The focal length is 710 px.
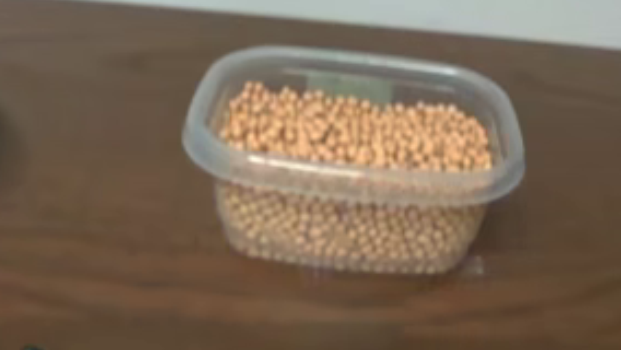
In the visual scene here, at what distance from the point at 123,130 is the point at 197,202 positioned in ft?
0.291

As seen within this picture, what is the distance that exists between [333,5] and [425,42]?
83 mm

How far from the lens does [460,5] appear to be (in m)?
0.586

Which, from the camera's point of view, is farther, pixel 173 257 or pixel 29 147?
pixel 29 147

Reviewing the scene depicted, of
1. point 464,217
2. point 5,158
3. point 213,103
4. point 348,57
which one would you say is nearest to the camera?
point 464,217

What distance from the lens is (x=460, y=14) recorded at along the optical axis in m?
0.591

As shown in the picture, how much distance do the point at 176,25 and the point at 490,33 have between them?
0.861ft

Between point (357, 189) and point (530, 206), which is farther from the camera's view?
point (530, 206)

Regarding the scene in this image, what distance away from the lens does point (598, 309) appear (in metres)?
0.339

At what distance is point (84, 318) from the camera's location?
32.7 cm

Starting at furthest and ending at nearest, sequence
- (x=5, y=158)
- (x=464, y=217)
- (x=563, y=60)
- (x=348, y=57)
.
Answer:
(x=563, y=60) > (x=5, y=158) > (x=348, y=57) > (x=464, y=217)

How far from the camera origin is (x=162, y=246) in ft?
1.202

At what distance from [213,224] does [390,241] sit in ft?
0.333

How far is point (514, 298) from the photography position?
1.132ft

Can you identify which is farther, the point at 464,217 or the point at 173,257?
the point at 173,257

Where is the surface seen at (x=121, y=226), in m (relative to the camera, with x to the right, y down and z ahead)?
(-0.095, 0.026, 0.378)

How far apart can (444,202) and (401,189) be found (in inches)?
0.79

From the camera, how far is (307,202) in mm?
319

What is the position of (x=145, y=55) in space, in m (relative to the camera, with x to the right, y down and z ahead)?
(-0.118, -0.088, 0.535)

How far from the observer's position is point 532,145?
46.3 centimetres

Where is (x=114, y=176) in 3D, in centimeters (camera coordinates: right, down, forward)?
(-10.8, 0.0, 41.4)

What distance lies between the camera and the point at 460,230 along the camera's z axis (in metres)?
0.327

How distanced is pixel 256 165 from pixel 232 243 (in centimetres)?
6.8
